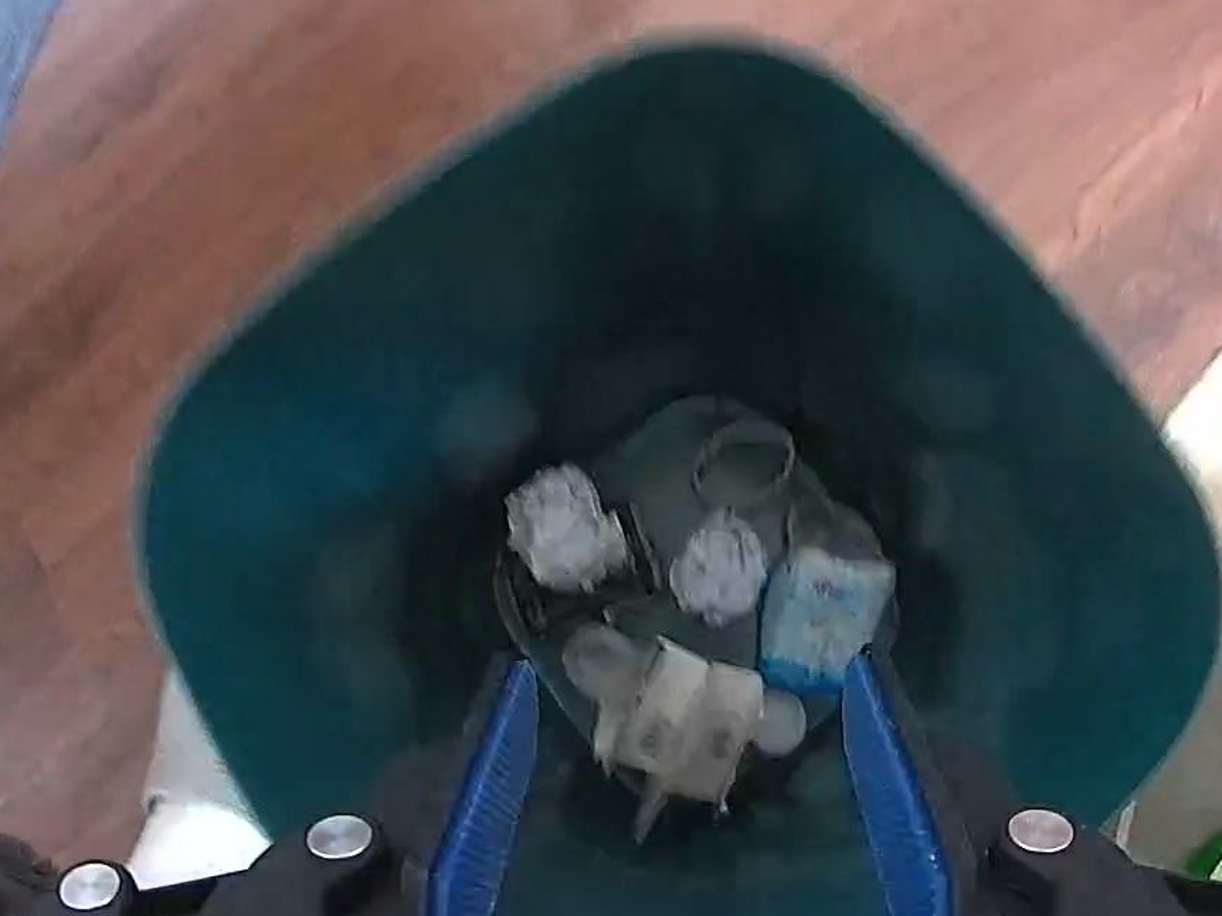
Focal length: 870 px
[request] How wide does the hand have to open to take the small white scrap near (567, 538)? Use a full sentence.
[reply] The small white scrap near (567, 538) measures 0.046m across.
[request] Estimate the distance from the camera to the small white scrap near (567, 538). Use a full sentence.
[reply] The small white scrap near (567, 538) has a depth from the camera of 0.412m.
